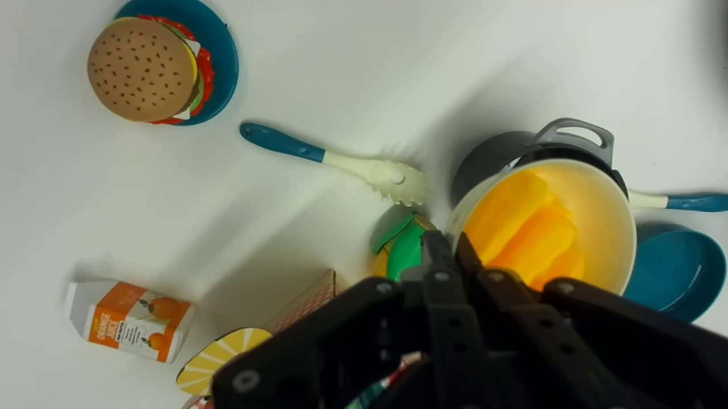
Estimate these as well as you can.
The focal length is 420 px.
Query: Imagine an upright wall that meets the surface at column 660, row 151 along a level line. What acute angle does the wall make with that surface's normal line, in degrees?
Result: 0°
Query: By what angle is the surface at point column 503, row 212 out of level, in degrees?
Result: 35°
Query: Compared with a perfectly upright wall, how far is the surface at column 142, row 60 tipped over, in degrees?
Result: 75°
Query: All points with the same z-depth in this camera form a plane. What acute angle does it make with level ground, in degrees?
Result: 20°
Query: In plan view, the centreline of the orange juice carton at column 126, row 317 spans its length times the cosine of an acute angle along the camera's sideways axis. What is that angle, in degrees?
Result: 21°
